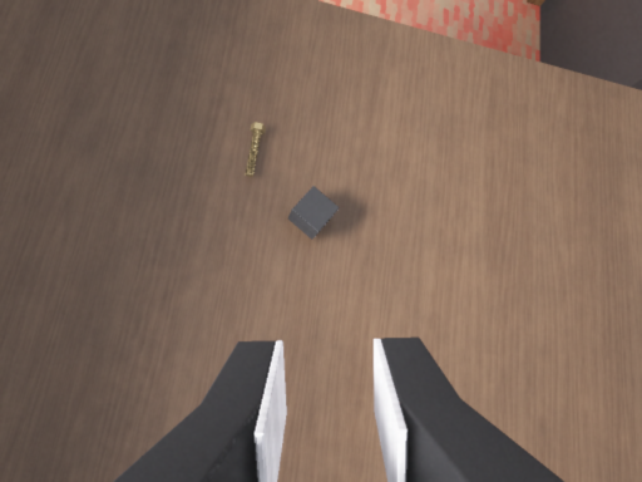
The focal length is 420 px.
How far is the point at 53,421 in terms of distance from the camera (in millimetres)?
328

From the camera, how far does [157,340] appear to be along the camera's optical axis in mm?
356

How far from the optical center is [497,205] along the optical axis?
0.45 meters

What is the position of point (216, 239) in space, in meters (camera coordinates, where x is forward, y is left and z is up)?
(0.386, 0.096, 0.002)

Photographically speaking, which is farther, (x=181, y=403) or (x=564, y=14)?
(x=564, y=14)

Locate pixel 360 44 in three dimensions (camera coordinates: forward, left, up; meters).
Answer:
(0.466, -0.044, 0.217)

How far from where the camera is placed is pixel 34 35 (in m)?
0.40

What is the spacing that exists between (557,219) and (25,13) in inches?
22.66

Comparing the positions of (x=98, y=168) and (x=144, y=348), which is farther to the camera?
(x=98, y=168)

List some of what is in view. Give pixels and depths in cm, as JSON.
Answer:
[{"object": "cube", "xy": [312, 212], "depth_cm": 37.7}, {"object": "bolt", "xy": [255, 146], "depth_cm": 40.4}]

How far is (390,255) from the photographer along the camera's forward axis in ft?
1.36

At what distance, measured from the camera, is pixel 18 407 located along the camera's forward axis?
326 millimetres

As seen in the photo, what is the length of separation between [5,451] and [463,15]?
64.17 inches

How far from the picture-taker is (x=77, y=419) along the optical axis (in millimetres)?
331

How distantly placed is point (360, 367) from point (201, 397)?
141 mm

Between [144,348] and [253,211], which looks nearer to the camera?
[144,348]

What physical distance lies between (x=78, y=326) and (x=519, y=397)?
1.328ft

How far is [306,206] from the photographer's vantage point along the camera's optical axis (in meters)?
0.38
